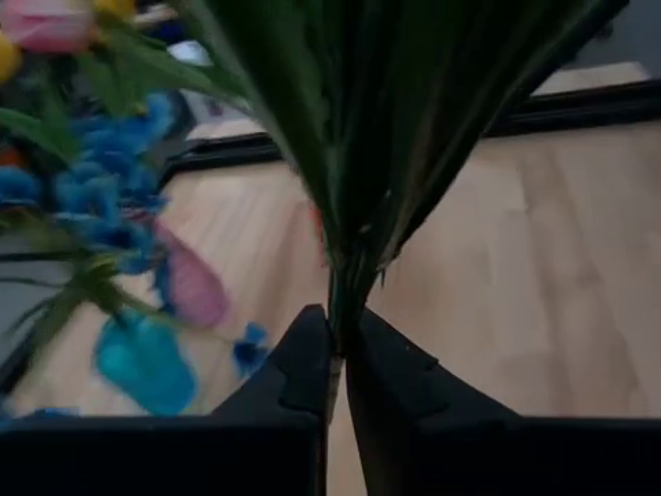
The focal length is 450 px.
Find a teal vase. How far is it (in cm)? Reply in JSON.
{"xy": [141, 364], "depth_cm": 36.3}
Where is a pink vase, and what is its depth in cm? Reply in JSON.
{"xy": [198, 296], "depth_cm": 45.8}
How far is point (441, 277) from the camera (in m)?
0.449
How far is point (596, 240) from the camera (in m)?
0.435
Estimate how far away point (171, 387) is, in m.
0.386
